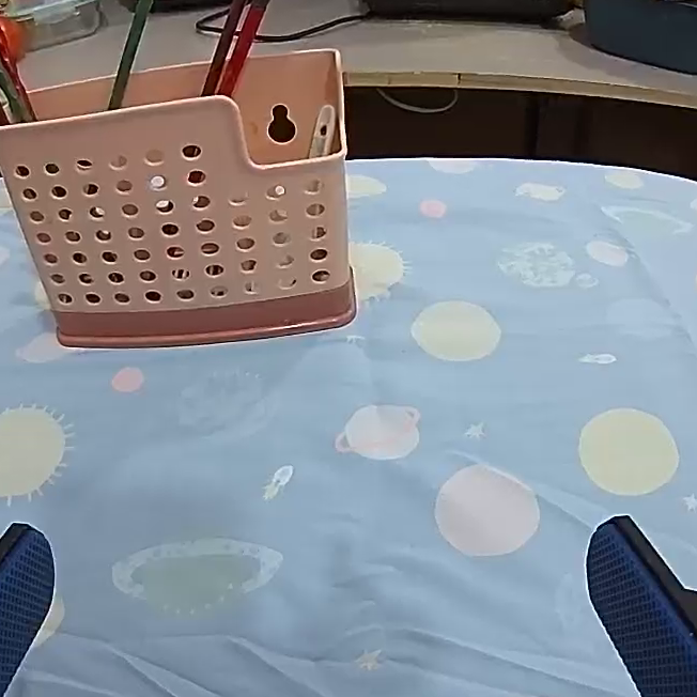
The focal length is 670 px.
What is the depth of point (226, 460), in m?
0.317
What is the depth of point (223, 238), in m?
0.342
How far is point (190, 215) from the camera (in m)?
0.331
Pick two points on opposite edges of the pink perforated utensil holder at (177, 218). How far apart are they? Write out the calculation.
Real size ≈ 16.0 cm
Edge pixels: (160, 68), (191, 344)
Size in the image = √((191 − 160)² + (344 − 68)²) = 278 px
